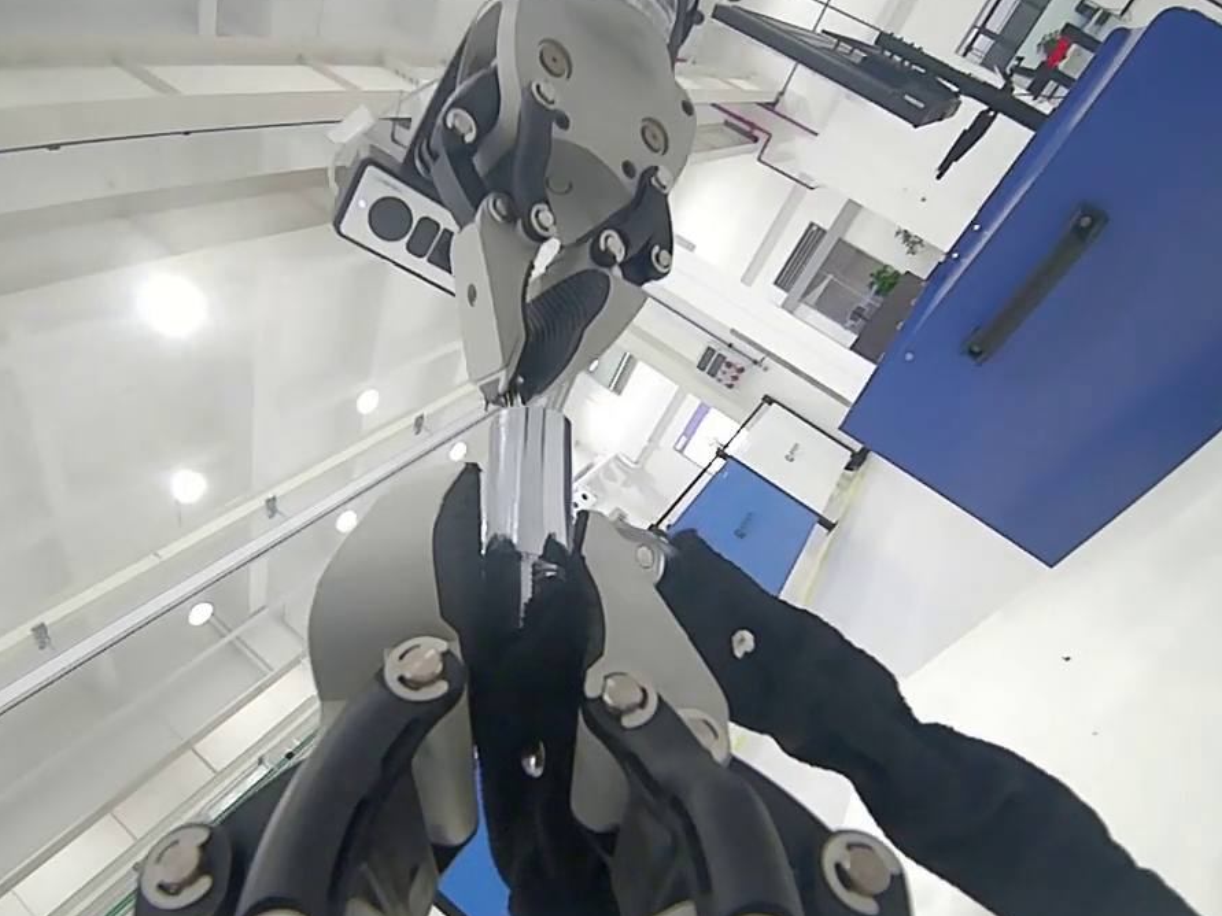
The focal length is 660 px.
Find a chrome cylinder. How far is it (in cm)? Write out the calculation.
Position in the image: (527, 479)
Edges: (482, 504), (571, 504)
Size in the image = 571 - 482 = 89 px
Real size ≈ 1.7 cm
Depth = focal length · real size / size in the image = 660 · 1.7 / 89 = 12.6 cm
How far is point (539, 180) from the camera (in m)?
0.18
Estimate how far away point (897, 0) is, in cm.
497.4
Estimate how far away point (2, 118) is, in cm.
249.5
